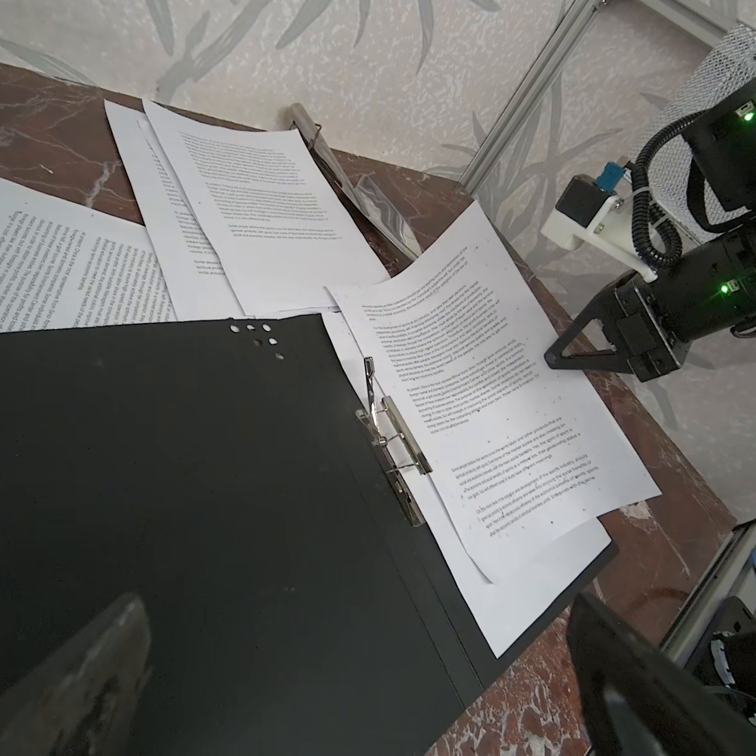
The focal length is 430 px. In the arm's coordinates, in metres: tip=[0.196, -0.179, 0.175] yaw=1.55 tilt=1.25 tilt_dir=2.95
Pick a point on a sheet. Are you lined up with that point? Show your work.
Sheet: pixel (532, 458)
Spot straight below the gripper: (197, 717)
Offset right in the picture ≈ 0.261 m
Offset up in the picture ≈ 0.191 m
Picture right, in the arm's axes = (cos(yaw), sin(yaw)) = (cos(1.55), sin(1.55)) = (0.021, 1.000)
Picture up, in the arm's axes = (-sin(yaw), cos(yaw)) = (-1.000, 0.021)
Move = offset right × picture right + offset up × picture up = 0.261 × (0.021, 1.000) + 0.191 × (-1.000, 0.021) = (-0.186, 0.265) m
New position = tip + move = (0.196, -0.179) + (-0.186, 0.265) = (0.010, 0.086) m
Distance to move = √((-0.186)² + 0.265²) = 0.324 m
Lined up (within 0.02 m)? 0.324 ≥ 0.02, so no
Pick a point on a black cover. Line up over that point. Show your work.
Black cover: pixel (154, 460)
Spot straight below the gripper: (197, 717)
Offset right in the picture ≈ -0.054 m
Offset up in the picture ≈ 0.117 m
Picture right, in the arm's axes = (cos(yaw), sin(yaw)) = (cos(1.55), sin(1.55)) = (0.021, 1.000)
Picture up, in the arm's axes = (-sin(yaw), cos(yaw)) = (-1.000, 0.021)
Move = offset right × picture right + offset up × picture up = -0.054 × (0.021, 1.000) + 0.117 × (-1.000, 0.021) = (-0.118, -0.052) m
New position = tip + move = (0.196, -0.179) + (-0.118, -0.052) = (0.078, -0.231) m
Distance to move = √((-0.118)² + (-0.052)²) = 0.129 m
Lined up before moving (within 0.02 m)? 0.129 ≥ 0.02, so no
